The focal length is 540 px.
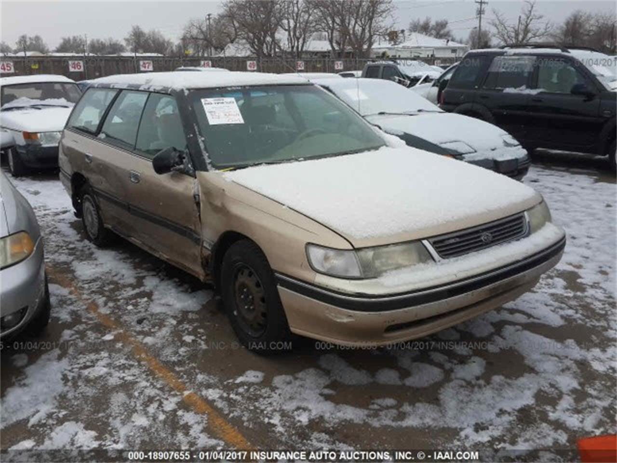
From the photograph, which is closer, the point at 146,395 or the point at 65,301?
the point at 146,395

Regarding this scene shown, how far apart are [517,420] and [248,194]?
1873 millimetres

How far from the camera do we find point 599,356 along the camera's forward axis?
3.32 m

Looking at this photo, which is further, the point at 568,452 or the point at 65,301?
the point at 65,301

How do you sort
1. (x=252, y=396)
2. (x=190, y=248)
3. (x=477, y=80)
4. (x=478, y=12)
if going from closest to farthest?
(x=252, y=396) < (x=190, y=248) < (x=477, y=80) < (x=478, y=12)

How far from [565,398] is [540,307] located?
113cm

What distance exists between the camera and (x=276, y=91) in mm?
4207

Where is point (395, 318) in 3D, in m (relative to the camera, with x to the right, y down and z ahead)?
(0.43, 0.43, 2.66)

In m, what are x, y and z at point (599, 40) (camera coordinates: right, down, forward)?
(31.06, -20.35, 57.94)

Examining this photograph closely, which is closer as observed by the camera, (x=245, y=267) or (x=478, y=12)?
(x=245, y=267)

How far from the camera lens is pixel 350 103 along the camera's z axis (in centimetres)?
745

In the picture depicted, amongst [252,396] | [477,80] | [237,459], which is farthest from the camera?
[477,80]

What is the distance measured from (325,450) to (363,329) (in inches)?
23.4

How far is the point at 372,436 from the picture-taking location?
2645 mm

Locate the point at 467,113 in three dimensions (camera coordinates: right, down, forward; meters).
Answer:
(2.71, -2.01, 9.23)

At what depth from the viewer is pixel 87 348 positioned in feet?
11.5

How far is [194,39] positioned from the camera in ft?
214

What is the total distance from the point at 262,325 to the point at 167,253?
1.20 meters

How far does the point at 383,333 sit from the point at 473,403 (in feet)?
2.17

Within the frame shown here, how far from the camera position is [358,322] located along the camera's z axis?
2652 mm

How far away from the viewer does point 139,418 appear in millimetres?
2812

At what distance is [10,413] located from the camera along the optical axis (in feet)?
9.52

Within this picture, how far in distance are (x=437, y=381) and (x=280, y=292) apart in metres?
1.04
